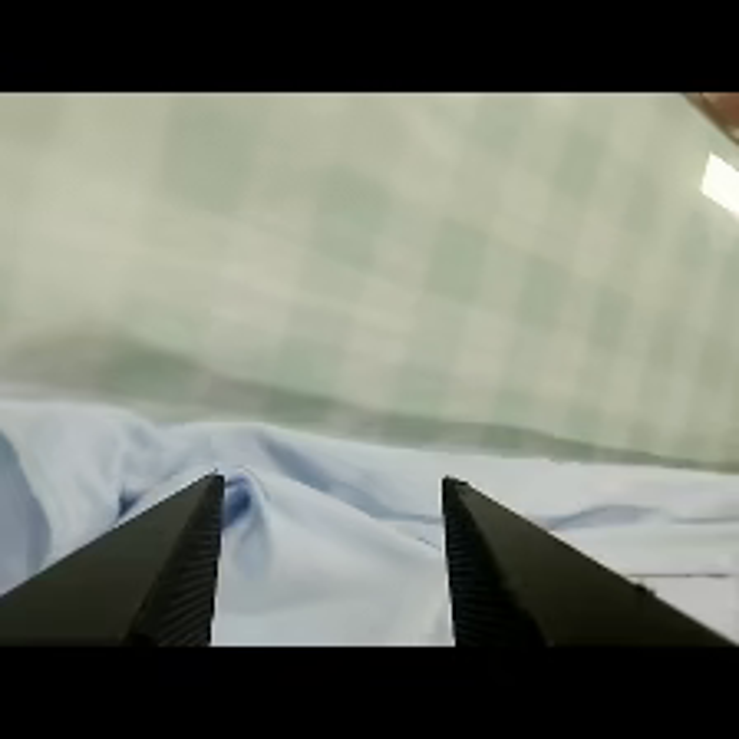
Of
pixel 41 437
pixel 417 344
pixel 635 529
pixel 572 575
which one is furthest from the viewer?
pixel 635 529

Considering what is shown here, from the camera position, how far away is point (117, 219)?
288 millimetres

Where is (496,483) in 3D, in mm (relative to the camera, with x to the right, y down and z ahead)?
(88, 58, 457)

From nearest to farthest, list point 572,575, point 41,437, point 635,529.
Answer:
1. point 572,575
2. point 41,437
3. point 635,529

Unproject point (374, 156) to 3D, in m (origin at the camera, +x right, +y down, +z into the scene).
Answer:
(0.013, -0.102, 0.357)

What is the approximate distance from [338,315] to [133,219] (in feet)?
0.349

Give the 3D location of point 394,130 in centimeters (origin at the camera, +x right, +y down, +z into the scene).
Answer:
(2.3, -11.5, 36.1)

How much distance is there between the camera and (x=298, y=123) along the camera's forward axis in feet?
1.079

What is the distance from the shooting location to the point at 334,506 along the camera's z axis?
1.270 feet

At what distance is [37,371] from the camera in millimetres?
281

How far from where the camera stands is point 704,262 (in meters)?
0.555

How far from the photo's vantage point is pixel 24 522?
0.916 ft

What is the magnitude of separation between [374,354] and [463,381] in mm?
67

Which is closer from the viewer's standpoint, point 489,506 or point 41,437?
point 489,506

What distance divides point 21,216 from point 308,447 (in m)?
0.162

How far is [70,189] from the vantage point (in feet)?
0.904

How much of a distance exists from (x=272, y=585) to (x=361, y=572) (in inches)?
2.18

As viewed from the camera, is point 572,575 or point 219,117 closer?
point 572,575

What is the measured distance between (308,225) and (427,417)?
0.415 ft

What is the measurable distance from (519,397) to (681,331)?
0.566 feet

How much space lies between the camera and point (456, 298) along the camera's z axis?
0.409 meters

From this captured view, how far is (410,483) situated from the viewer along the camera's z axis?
418mm

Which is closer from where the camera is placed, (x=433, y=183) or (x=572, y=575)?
(x=572, y=575)
